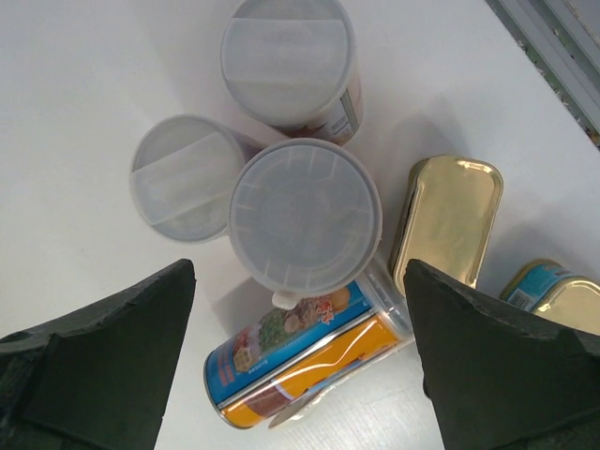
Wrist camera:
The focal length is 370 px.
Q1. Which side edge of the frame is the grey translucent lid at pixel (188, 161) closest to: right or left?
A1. left

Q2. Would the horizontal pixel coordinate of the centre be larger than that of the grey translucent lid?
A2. yes

